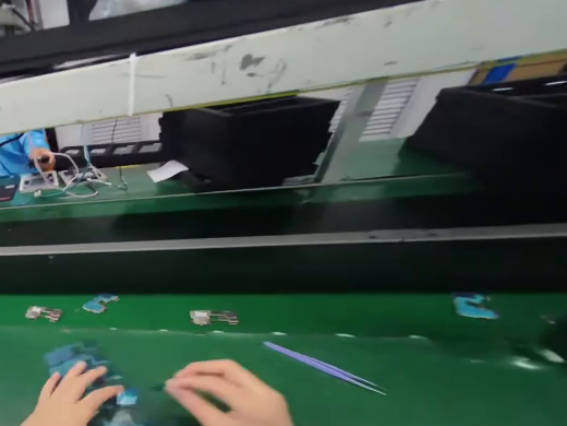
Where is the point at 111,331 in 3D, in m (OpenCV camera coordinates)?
(-0.206, 0.232, 0.514)

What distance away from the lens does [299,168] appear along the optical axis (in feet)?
3.924

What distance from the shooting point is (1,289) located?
59.5 centimetres

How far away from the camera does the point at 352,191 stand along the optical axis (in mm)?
1304

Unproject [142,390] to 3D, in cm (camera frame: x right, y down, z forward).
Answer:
(-12.7, 29.3, 42.0)

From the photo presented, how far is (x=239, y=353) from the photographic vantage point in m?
0.532

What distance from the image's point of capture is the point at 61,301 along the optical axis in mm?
565

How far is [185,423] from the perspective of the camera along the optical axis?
0.395m

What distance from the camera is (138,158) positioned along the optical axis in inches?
58.76

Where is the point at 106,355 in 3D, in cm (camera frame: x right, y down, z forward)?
(-19.1, 25.9, 45.5)

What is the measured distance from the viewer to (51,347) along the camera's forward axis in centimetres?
44.1

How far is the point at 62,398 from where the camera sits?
0.335 metres
